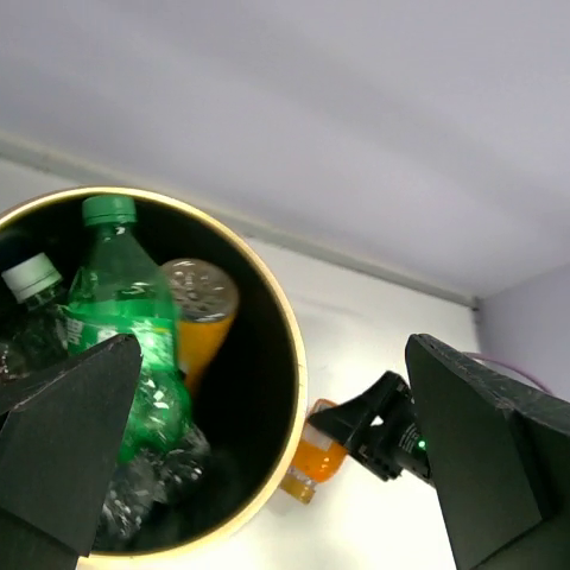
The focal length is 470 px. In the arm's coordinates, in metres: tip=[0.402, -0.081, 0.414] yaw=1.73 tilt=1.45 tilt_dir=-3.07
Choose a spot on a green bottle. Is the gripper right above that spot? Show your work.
Green bottle: at (125, 315)
Where the gripper would land: (45, 487)
Offset right in the picture ≈ -0.018 m (measured parallel to the ground, though from here the point appears right of the landing spot)
Offset up in the picture ≈ 0.061 m
Picture right, in the arm's axes = (cos(yaw), sin(yaw)) = (cos(1.73), sin(1.73)) = (-0.159, 0.987)
Picture up, in the arm's axes = (-sin(yaw), cos(yaw)) = (-0.987, -0.159)
Move = offset right × picture right + offset up × picture up = -0.018 × (-0.159, 0.987) + 0.061 × (-0.987, -0.159) = (-0.057, -0.027) m
Goal = tip + move = (0.402, -0.081) + (-0.057, -0.027) = (0.345, -0.108) m
Length of the move = √((-0.057)² + (-0.027)²) = 0.063 m
Lined up (within 0.02 m)? 0.063 ≥ 0.02, so no
